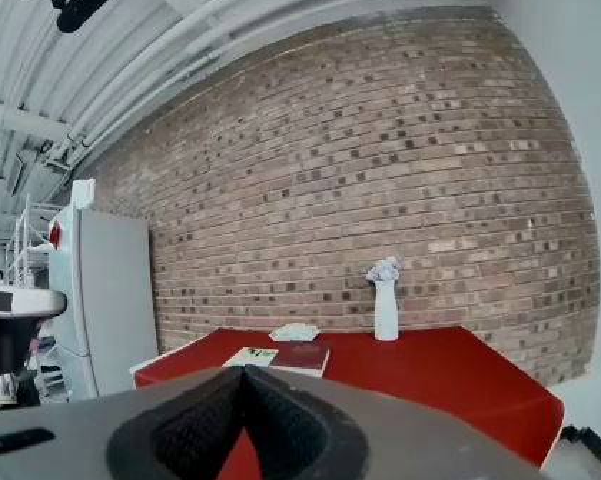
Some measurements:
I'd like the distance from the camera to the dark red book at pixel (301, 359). roughly 23.5 inches
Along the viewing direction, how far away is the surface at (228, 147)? roughly 47.8 inches
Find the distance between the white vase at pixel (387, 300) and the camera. roughly 33.0 inches
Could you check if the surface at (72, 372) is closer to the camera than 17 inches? no
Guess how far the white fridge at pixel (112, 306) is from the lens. roughly 34.7 inches
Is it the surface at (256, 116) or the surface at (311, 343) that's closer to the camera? the surface at (311, 343)
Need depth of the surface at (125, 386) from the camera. roughly 32.3 inches
